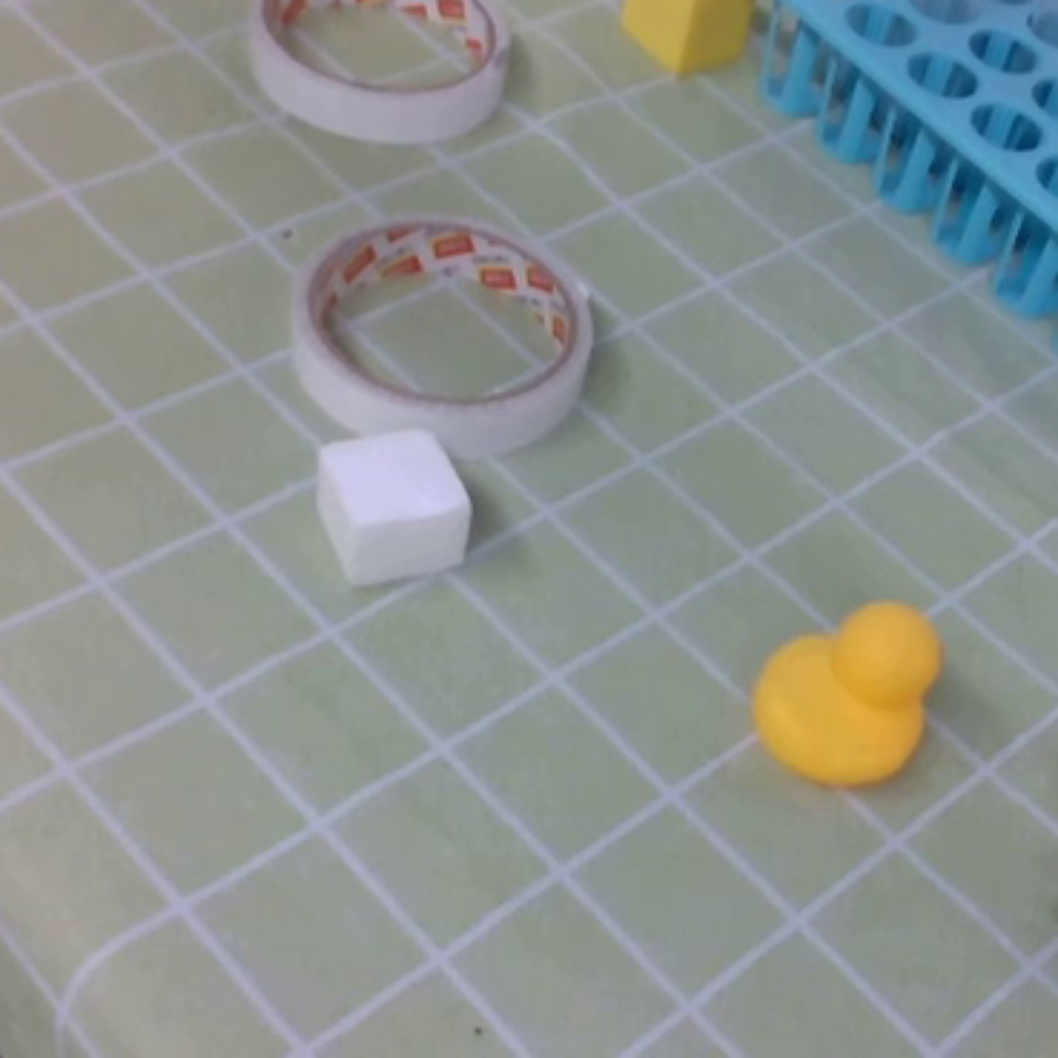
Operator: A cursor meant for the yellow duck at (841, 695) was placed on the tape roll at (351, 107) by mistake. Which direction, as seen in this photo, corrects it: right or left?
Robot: right
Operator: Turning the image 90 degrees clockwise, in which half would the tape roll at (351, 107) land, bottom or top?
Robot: top
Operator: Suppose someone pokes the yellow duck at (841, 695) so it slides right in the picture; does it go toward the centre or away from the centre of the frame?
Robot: away from the centre
